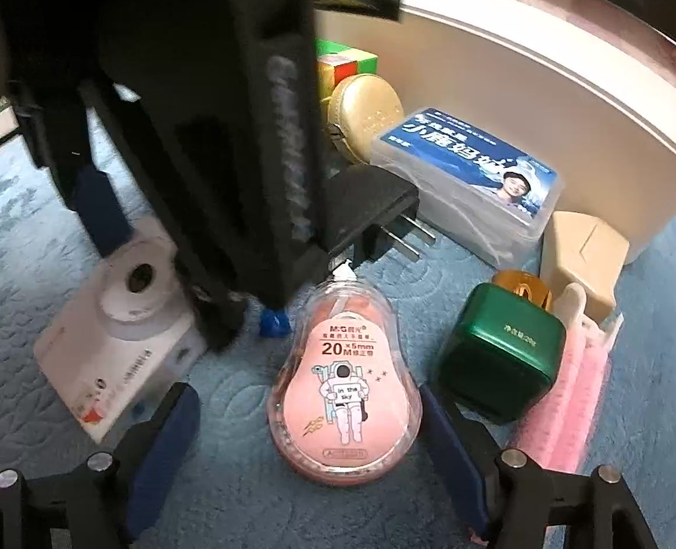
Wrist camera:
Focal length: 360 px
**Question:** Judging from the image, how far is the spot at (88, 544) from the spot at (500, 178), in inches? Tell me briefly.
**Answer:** The spot at (88, 544) and the spot at (500, 178) sit about 7.8 in from each other.

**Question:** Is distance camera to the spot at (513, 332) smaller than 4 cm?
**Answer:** No.

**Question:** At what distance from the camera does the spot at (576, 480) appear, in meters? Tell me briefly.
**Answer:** The spot at (576, 480) sits 0.064 m from the camera.

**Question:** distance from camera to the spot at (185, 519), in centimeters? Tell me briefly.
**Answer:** Along the camera's viewing axis, the spot at (185, 519) is 9.7 cm out.

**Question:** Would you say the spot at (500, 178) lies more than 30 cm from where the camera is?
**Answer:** No.

